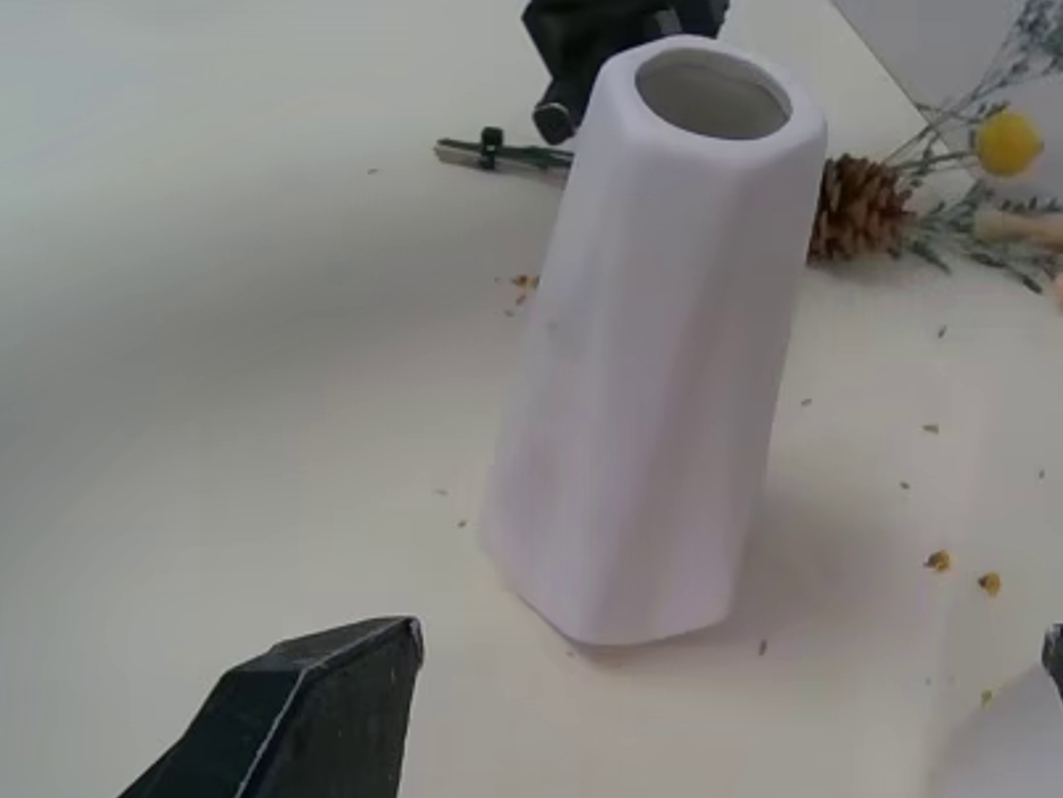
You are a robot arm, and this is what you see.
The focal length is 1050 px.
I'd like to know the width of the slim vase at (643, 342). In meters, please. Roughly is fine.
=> About 0.06 meters.
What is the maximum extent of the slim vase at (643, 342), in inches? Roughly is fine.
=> I'd put the slim vase at (643, 342) at 6 inches.
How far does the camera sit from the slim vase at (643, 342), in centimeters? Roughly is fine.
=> About 21 centimeters.
